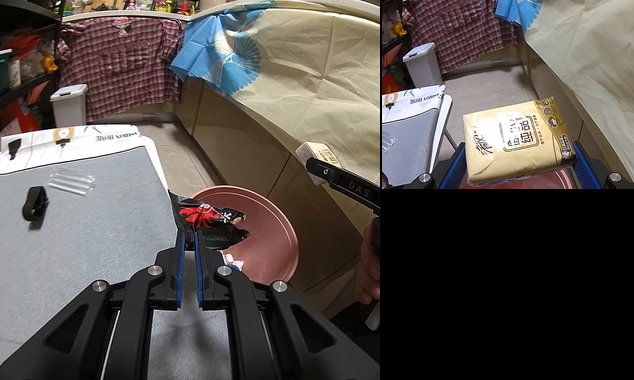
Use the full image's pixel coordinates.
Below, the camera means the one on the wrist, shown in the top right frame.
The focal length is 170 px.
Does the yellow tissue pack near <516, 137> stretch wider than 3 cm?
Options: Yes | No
Yes
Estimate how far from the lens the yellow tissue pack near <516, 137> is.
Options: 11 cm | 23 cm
11 cm
